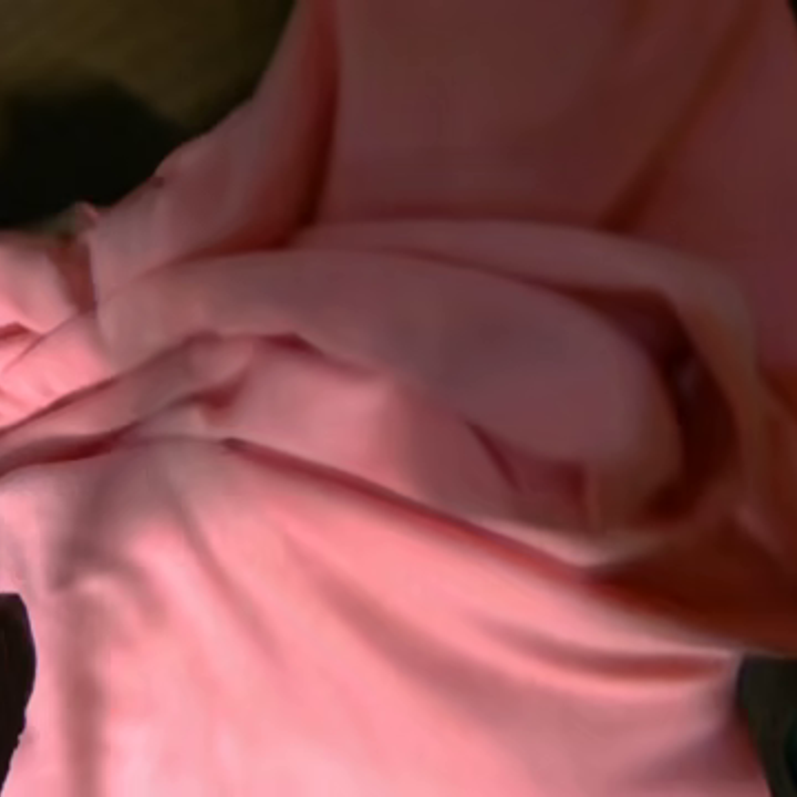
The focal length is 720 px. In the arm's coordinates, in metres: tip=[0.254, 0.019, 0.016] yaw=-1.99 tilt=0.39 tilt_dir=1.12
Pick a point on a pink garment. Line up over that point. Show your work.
Pink garment: pixel (417, 446)
Spot straight below the gripper: (409, 617)
Gap right in the picture ≈ 0.000 m
Gap up in the picture ≈ 0.026 m
Picture right, in the arm's axes = (cos(yaw), sin(yaw)) = (cos(-1.99), sin(-1.99)) = (-0.407, -0.913)
Picture up, in the arm's axes = (-sin(yaw), cos(yaw)) = (0.913, -0.407)
Move = gap right * picture right + gap up * picture up = 0.000 * (-0.407, -0.913) + 0.026 * (0.913, -0.407) = (0.024, -0.011) m
New position = tip + move = (0.254, 0.019) + (0.024, -0.011) = (0.278, 0.008) m
Length of the move = sqrt(0.024^2 + (-0.011)^2) = 0.026 m
Lined up already (within 0.02 m)? 0.026 >= 0.02, so no
